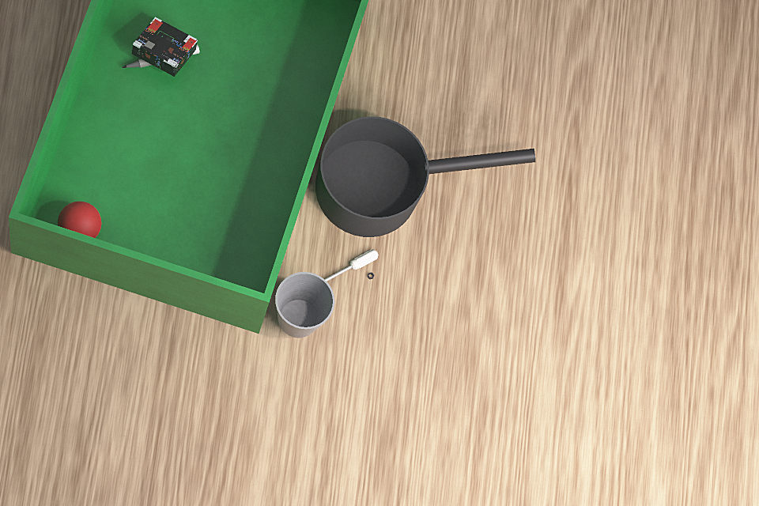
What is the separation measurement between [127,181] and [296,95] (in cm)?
30.8

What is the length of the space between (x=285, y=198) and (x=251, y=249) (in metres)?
0.103

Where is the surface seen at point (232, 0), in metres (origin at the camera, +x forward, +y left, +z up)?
(3.443, 0.238, 0.410)

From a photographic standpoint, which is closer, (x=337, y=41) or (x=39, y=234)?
(x=39, y=234)

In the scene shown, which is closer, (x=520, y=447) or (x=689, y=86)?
(x=520, y=447)

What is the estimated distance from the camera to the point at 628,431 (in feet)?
10.875

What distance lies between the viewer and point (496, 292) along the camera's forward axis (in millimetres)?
3355

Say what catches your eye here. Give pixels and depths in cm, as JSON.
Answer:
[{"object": "cup", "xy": [303, 303], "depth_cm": 330.0}, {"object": "pot", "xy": [385, 174], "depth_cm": 338.6}]

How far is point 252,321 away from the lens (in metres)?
3.229

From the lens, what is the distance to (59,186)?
3.304m

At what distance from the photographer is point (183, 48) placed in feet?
10.994

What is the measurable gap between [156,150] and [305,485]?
58.0cm

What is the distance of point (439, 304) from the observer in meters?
3.335

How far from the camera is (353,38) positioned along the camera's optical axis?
3.270m

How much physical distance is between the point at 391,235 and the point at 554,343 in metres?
0.308

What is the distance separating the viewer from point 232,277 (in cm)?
329.8

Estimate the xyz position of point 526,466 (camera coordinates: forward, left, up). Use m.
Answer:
(3.274, -0.227, -0.328)
